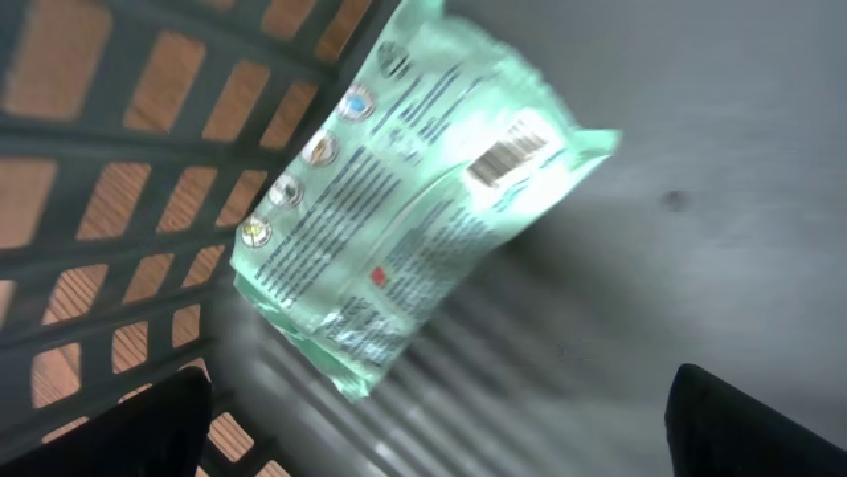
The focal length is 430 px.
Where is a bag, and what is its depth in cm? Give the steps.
Pixel: (451, 150)
Edges: (268, 320), (523, 60)
Apparent size = √((523 − 268)² + (320 − 60)²) = 364 px
True size ≈ 12.6 cm
Depth = focal length × true size ÷ apparent size = 430 × 12.6 ÷ 364 = 14.9 cm
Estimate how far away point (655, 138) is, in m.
0.136
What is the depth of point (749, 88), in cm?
12.7
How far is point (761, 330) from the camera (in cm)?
13.7
